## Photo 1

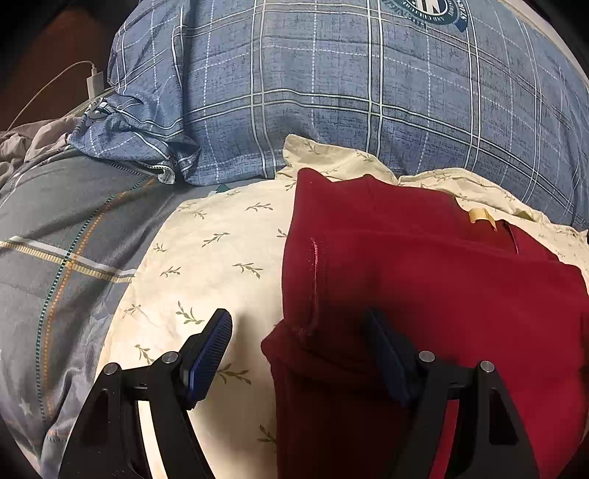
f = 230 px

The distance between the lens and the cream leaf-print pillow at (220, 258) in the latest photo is 18 centimetres.
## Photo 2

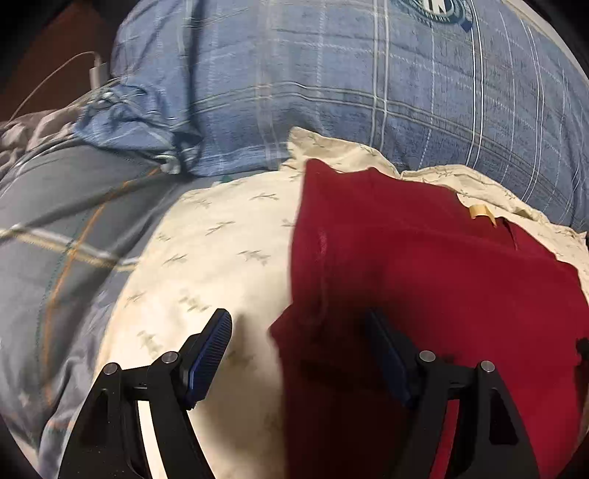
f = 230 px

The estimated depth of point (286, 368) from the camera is 11 centimetres.
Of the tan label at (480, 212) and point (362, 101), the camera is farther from point (362, 101).
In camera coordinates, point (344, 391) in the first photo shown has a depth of 10 centimetres.
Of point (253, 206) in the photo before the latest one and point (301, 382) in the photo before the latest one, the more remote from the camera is point (253, 206) in the photo before the latest one.
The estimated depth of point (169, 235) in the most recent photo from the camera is 21 centimetres.
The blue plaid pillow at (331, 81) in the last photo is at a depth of 22 centimetres.
